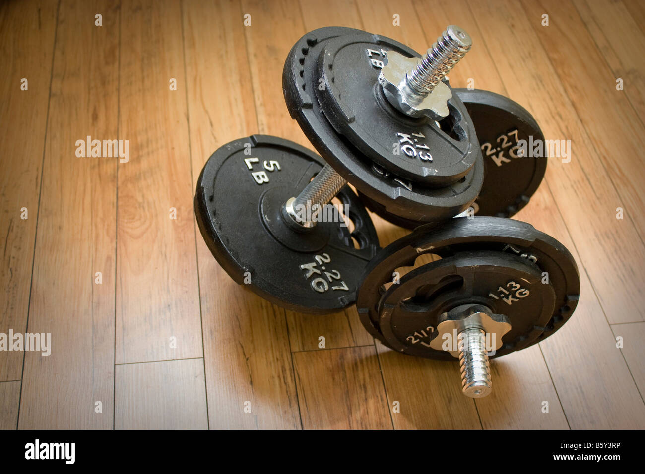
I'm curious how wide the knurled grip at (320, 189) is.
1.1 inches

Please determine how far apart the dumbbell at (286, 220) and the black cast iron weight plate at (464, 249) are.
(A) 7.9 inches (B) 14.2 inches
A

Need to know how long the black cast iron weight plate at (464, 249) is before moving on.
(A) 7.3 inches (B) 2.4 inches (C) 4.1 inches
A

Give me the depth of the black cast iron weight plate at (464, 249).
(A) 33.5 inches (B) 104.4 inches (C) 59.2 inches
A

